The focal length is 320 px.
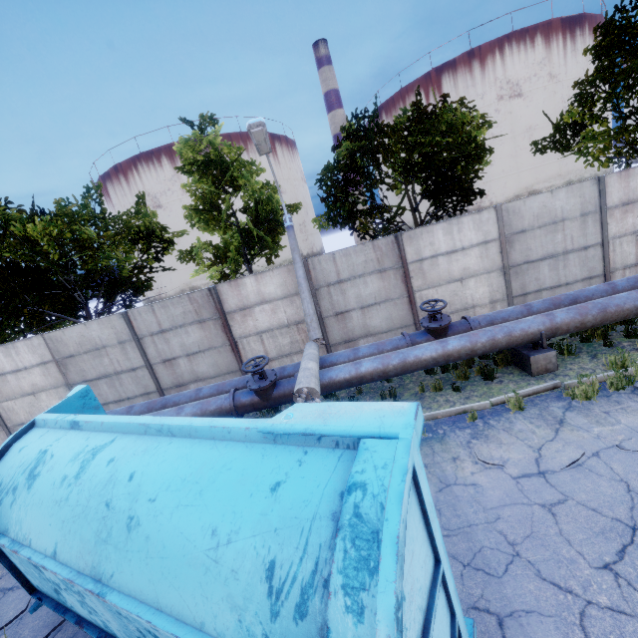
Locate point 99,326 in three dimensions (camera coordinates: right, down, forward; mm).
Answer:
(-6912, 235, 10031)

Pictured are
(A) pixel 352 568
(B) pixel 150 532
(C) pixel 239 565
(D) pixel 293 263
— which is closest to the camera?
(A) pixel 352 568

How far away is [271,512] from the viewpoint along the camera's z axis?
2.18 meters

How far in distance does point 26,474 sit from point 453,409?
6.93m

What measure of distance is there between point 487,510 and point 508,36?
85.3 meters

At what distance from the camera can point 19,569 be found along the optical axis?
14.2 feet

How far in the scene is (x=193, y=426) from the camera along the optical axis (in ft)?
10.4

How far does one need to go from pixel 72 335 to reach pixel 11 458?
7.03 metres

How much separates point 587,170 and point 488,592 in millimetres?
89654

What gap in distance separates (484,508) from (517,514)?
40 centimetres

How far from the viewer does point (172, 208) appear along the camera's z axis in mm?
68688

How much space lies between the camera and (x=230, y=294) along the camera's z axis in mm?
9891

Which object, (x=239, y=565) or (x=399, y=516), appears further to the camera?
(x=239, y=565)

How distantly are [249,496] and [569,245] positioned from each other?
36.8ft

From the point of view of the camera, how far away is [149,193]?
6838 cm

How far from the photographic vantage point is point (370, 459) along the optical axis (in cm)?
208

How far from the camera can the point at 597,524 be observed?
3.93m

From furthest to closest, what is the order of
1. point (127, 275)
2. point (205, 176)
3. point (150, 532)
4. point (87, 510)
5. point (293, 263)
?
point (205, 176) > point (127, 275) > point (293, 263) > point (87, 510) > point (150, 532)

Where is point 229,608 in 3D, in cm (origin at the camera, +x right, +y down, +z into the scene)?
(-56, 183, 202)

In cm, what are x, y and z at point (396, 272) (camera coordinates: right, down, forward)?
(235, -141, 969)

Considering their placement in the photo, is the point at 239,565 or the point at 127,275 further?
the point at 127,275

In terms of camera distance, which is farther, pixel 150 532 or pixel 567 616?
pixel 567 616

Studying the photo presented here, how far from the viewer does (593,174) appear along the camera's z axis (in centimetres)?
6700
